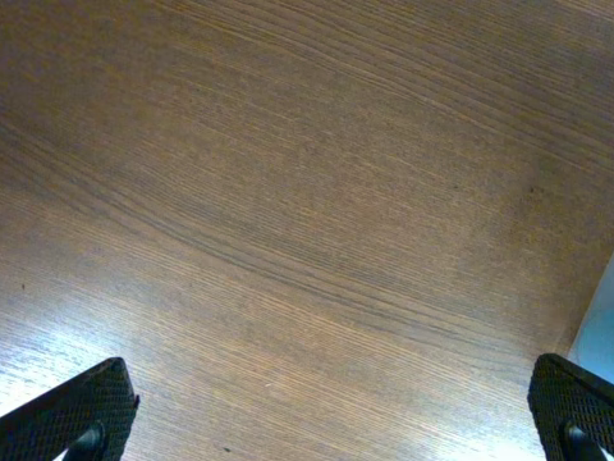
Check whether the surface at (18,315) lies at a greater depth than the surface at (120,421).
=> yes
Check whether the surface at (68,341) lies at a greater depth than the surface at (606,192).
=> yes
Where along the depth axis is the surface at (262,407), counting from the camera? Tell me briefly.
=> 32.8 cm from the camera.
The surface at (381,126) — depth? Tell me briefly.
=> 30.4 cm, roughly.
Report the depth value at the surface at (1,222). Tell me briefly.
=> 34.0 cm, roughly.
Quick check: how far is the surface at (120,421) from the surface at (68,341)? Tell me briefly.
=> Roughly 29.4 cm in a straight line.
